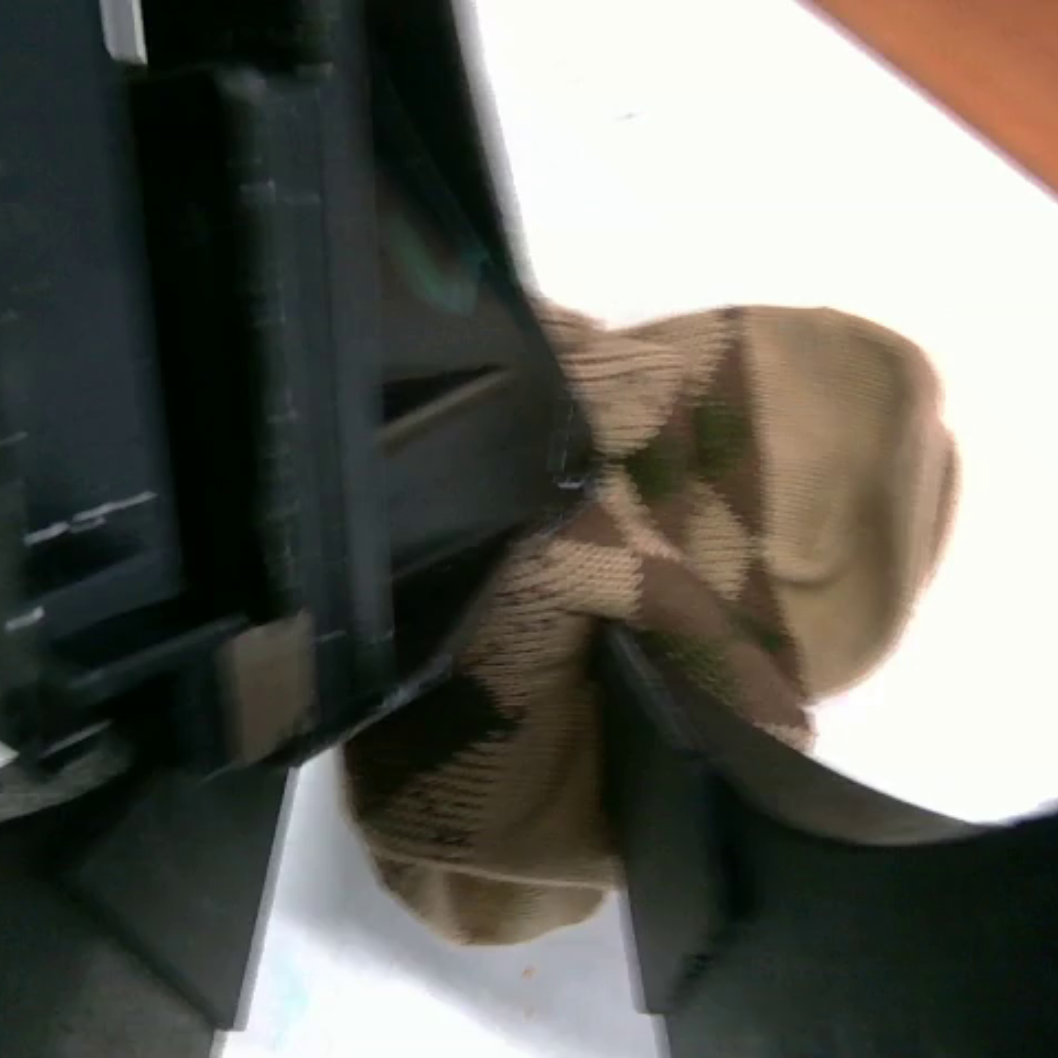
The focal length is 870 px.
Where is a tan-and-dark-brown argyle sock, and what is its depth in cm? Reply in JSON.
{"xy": [761, 530], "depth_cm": 14.8}
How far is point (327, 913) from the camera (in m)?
0.166
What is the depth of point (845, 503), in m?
0.150
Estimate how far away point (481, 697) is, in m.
0.124
